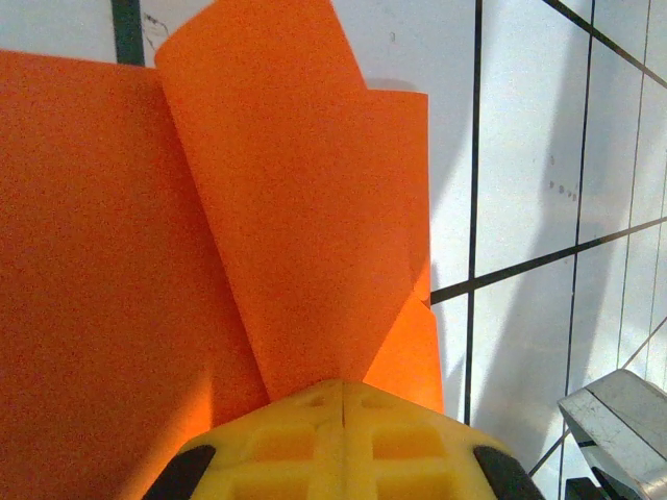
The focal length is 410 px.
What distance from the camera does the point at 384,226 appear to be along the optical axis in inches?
3.93

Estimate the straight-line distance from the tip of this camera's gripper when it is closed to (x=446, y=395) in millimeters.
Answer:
52

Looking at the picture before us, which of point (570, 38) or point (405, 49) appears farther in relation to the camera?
point (570, 38)

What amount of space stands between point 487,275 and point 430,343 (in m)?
0.038

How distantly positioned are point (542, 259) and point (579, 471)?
0.515ft

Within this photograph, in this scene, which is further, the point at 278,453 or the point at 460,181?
the point at 460,181

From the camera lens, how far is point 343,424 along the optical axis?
0.233 feet

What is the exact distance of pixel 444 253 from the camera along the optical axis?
121 millimetres

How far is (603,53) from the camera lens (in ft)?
0.651

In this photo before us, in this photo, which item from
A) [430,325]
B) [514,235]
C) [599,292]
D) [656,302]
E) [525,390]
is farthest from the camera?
[656,302]

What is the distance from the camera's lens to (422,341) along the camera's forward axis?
0.115m

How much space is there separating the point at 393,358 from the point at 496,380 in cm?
6.9

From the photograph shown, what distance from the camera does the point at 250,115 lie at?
0.235 feet

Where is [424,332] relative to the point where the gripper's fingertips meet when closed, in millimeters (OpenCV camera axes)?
(24, -12, 21)

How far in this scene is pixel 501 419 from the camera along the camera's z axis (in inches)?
6.33

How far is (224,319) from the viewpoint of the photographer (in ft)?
0.245

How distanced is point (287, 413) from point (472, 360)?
86mm

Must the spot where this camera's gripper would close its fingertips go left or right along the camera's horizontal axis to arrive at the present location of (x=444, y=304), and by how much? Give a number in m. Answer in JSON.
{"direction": "right", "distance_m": 0.033}

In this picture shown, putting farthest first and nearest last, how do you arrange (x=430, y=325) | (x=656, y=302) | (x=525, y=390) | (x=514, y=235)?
(x=656, y=302)
(x=525, y=390)
(x=514, y=235)
(x=430, y=325)

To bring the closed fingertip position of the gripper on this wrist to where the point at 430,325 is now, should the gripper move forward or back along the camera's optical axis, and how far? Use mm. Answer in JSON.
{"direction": "forward", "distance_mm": 23}

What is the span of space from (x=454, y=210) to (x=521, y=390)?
0.313ft

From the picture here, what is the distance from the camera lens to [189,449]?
0.208 feet

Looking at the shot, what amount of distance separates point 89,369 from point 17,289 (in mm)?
15

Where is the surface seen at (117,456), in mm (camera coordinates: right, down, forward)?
(-34, 32, 64)

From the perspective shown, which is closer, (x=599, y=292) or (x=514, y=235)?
(x=514, y=235)

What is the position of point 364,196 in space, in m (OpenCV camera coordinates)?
(0.007, -0.013, 0.094)

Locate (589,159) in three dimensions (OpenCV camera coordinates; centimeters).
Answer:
(12.6, -4.5, 20.0)
